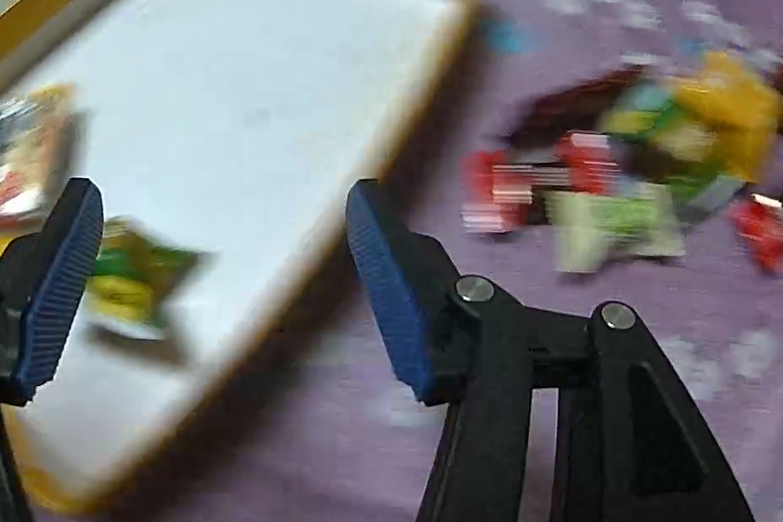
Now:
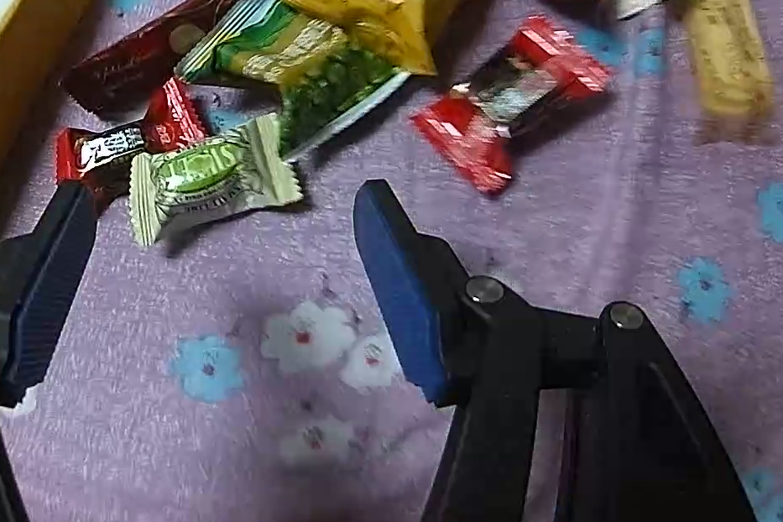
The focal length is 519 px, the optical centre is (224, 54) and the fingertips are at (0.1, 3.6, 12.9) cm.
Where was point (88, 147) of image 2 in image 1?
[515, 175]
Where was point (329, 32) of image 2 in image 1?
[707, 134]
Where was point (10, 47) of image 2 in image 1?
[444, 62]
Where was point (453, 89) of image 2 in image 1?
[753, 199]
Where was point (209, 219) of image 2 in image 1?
[614, 256]
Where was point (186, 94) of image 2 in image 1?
[593, 150]
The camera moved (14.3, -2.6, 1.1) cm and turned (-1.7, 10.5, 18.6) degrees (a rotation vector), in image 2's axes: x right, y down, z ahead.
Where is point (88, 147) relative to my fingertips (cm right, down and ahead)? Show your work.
Match in image 1: (515, 175)
Lens distortion: too large to triangulate
Depth by eye ≈ 18.9 cm
Right of the camera ≈ -5.1 cm
Down from the camera ≈ 3.5 cm
From the fingertips = (right, down, depth) − fingertips = (-5.1, 3.5, 18.9) − (0.1, 3.6, 12.9) = (-5.2, -0.1, 6.0) cm
If I closed now, would that point be between the fingertips? no
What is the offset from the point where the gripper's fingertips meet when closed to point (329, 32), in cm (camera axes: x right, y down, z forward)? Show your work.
Match in image 1: (707, 134)
Lens distortion: too large to triangulate
Depth by eye ≈ 17.8 cm
Right of the camera = (x − centre x) × depth ÷ focal length = (329 − 224) × 17.8 ÷ 519 = 3.6 cm
Down from the camera = (y − centre y) × depth ÷ focal length = (32 − 54) × 17.8 ÷ 519 = -0.8 cm
From the fingertips = (right, down, depth) − fingertips = (3.6, -0.8, 17.8) − (0.1, 3.6, 12.9) = (3.5, -4.4, 4.9) cm
If I closed now, would that point be between the fingertips? no
